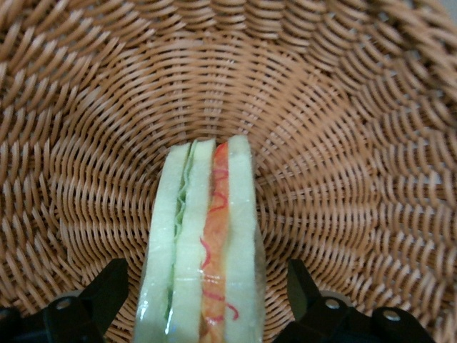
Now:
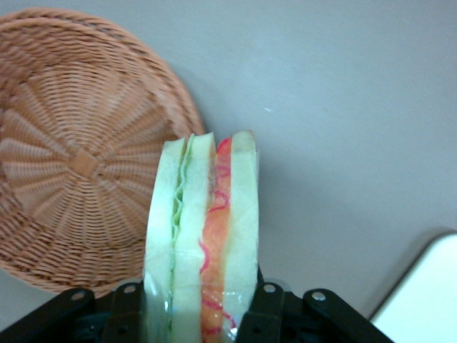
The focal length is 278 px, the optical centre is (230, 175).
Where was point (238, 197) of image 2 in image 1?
moved
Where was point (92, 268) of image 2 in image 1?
out of view
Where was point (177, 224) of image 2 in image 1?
moved
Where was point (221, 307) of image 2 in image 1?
moved
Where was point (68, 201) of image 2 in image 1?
hidden
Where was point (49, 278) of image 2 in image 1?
out of view
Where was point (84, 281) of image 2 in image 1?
out of view
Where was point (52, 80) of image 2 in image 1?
[188, 54]
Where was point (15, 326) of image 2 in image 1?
on the gripper
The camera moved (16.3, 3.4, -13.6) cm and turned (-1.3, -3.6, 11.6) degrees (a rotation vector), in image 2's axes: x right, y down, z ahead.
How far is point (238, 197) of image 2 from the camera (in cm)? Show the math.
In image 1: it moved, so can't triangulate
Depth ≈ 11.7 cm
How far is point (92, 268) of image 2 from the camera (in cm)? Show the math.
In image 1: out of view, so can't triangulate
Depth ≈ 32.6 cm
